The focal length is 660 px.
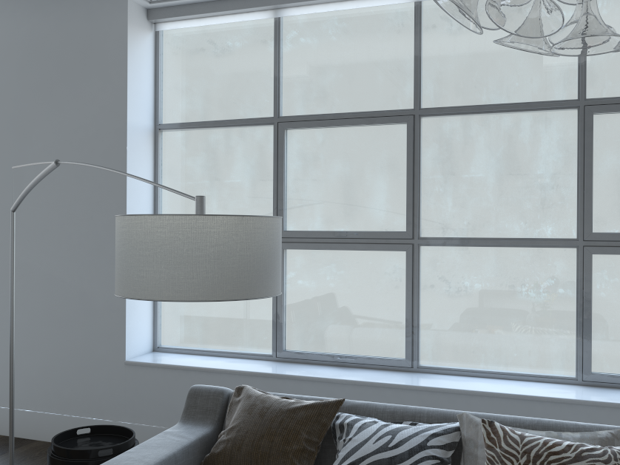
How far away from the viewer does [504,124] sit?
785 inches

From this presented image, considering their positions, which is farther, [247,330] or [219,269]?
[247,330]

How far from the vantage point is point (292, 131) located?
17.9 metres

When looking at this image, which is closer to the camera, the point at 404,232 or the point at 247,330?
the point at 404,232

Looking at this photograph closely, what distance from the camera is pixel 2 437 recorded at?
449 cm

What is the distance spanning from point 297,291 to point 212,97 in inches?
220

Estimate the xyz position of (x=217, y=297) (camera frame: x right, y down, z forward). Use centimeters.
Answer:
(-21, 15, 152)

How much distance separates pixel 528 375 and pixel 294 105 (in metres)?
15.3

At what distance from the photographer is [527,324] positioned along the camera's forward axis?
66.6 feet

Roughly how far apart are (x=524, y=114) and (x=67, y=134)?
18270 mm

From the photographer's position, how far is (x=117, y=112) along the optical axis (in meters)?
4.24

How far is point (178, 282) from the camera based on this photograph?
151 centimetres

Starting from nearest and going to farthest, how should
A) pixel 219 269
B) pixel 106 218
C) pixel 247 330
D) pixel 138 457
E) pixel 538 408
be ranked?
pixel 219 269 < pixel 138 457 < pixel 538 408 < pixel 106 218 < pixel 247 330

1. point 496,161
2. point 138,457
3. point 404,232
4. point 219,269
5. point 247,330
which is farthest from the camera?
point 496,161

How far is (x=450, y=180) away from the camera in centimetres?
1988

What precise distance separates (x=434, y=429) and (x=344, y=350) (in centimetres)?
1577

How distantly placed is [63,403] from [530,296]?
57.2 ft

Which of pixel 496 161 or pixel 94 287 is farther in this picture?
pixel 496 161

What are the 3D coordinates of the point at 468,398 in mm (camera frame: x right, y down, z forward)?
(846, 883, 3510)

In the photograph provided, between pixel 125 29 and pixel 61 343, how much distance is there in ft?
6.95

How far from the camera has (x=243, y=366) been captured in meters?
4.06

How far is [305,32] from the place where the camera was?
725 inches

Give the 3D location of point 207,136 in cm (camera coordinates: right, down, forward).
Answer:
(-253, -237, 1615)
